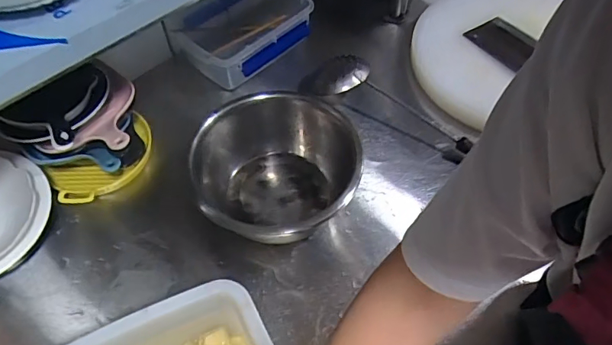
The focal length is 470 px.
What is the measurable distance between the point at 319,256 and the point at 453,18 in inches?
21.65

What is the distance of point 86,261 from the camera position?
0.692 meters

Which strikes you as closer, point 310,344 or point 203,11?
point 310,344

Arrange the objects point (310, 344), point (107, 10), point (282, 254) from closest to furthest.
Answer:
point (107, 10) → point (310, 344) → point (282, 254)

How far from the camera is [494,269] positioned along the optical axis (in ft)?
1.031

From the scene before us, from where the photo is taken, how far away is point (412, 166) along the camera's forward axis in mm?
799

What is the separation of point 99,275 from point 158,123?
331mm

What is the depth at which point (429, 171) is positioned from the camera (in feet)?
2.585

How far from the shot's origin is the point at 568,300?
10.85 inches

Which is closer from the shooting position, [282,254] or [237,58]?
[282,254]

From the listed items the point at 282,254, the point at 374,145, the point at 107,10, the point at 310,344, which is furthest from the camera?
the point at 374,145

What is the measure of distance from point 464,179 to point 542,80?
3.21 inches

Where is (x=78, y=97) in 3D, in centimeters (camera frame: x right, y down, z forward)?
(-31.9, -10.5, 65.5)

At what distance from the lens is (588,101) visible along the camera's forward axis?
0.228 meters

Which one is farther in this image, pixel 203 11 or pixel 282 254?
pixel 203 11

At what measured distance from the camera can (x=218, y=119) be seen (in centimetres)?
73.4

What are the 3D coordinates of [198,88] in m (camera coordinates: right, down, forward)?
(-0.209, -0.163, 0.905)

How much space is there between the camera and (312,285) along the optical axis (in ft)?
2.221

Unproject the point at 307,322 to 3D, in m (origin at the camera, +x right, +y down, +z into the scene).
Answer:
(0.003, 0.207, 0.644)

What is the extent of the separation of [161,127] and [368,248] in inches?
18.84

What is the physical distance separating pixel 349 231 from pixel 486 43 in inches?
19.44

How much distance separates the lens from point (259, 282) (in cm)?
68.2

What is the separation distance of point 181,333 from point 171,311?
45mm
